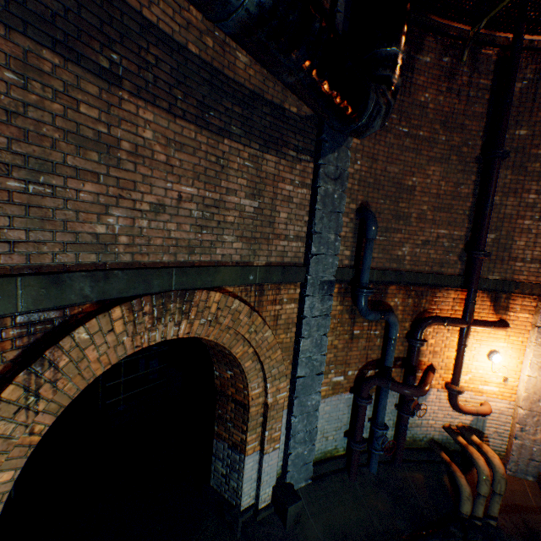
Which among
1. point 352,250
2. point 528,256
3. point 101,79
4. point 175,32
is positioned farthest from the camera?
point 528,256

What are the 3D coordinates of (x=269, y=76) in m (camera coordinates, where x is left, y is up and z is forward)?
(0.02, 2.82, 3.94)

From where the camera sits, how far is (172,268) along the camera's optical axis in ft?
10.4

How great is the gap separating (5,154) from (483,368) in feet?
28.6

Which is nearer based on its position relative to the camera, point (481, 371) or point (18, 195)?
point (18, 195)

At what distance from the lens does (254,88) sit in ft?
12.5

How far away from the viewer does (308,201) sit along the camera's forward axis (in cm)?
477

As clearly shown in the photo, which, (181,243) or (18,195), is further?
(181,243)

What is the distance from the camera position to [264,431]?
491 cm

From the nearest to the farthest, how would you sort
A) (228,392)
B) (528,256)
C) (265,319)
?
(265,319), (228,392), (528,256)

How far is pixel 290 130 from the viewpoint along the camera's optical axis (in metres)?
4.32

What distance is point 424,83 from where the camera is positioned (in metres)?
5.43

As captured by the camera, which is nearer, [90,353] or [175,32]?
[90,353]

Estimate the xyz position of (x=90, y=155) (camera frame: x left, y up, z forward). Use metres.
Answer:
(1.60, 1.01, 2.39)

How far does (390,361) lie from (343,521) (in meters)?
3.13

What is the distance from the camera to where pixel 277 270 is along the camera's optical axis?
445 centimetres

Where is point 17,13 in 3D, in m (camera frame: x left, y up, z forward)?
(1.76, 1.79, 1.88)

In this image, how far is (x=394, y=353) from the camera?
5.70 metres

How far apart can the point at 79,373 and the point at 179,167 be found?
93.7 inches

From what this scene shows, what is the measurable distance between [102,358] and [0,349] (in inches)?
33.4

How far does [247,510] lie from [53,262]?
543 cm

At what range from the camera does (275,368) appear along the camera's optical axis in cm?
472

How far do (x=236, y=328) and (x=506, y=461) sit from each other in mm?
7386
